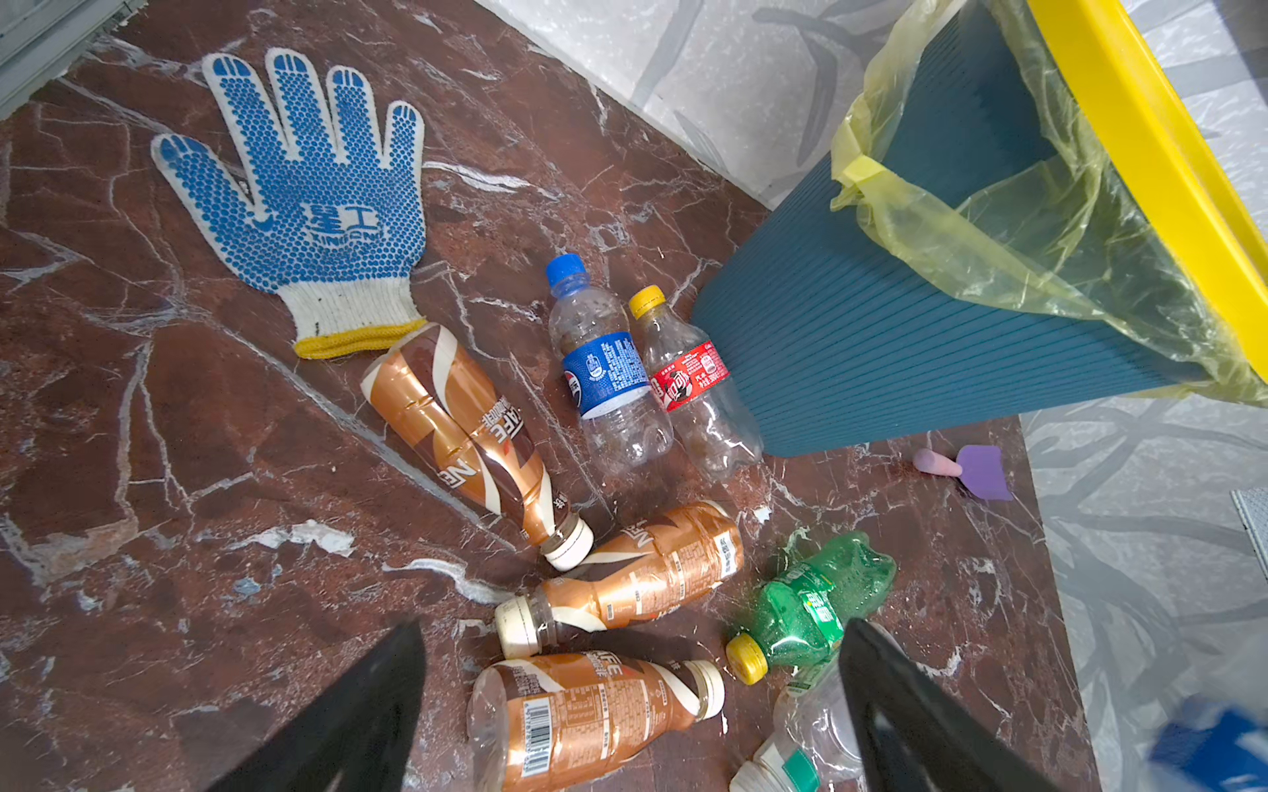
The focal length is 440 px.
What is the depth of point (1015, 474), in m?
0.684
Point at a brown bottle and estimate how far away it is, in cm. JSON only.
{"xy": [433, 394], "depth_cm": 24.1}
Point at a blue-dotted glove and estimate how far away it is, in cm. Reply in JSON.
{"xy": [323, 240], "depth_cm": 29.2}
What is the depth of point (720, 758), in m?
0.324
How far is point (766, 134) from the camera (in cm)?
53.7
